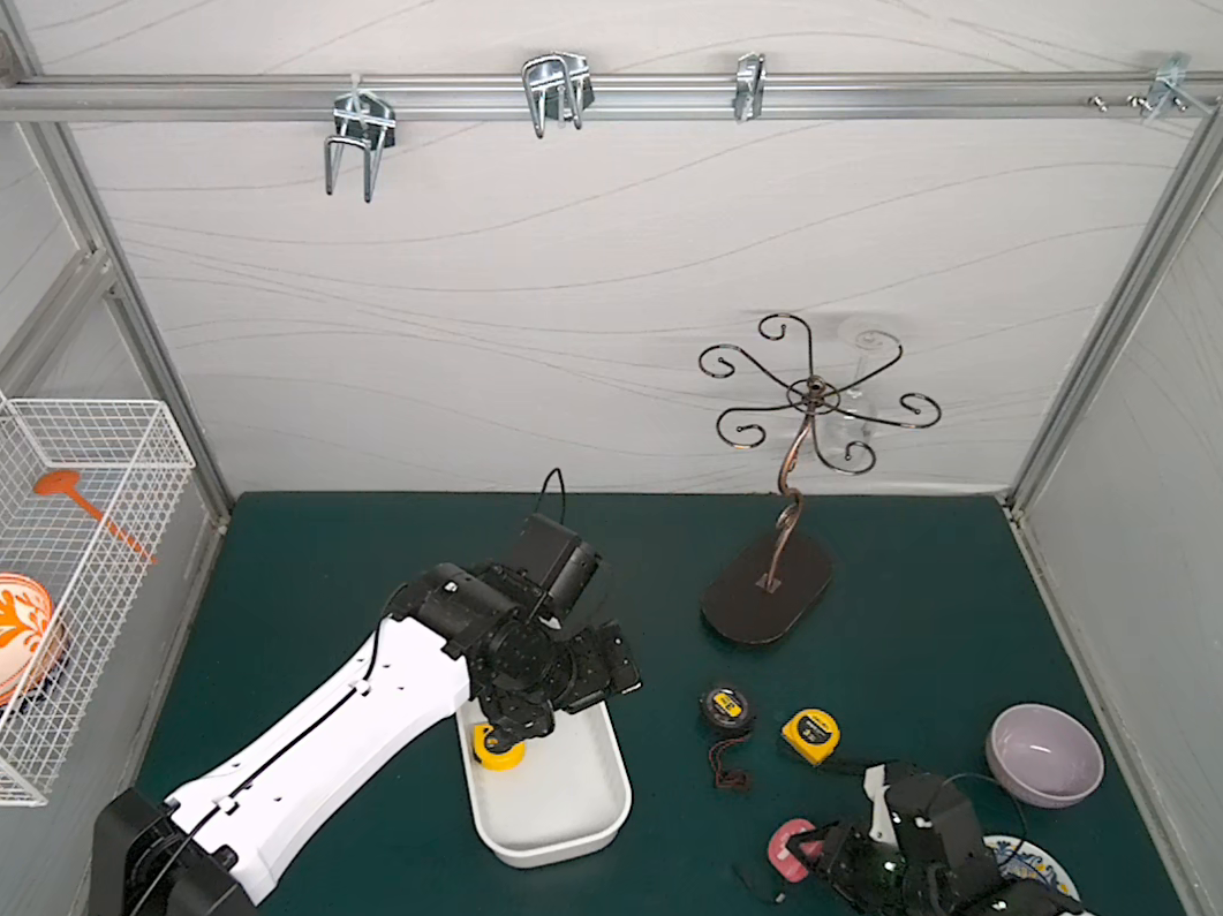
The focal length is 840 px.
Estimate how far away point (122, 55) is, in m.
0.813
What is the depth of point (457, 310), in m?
1.048
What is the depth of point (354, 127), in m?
0.797
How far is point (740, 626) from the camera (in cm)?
108.3
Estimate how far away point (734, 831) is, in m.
0.914
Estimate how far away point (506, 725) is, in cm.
71.1
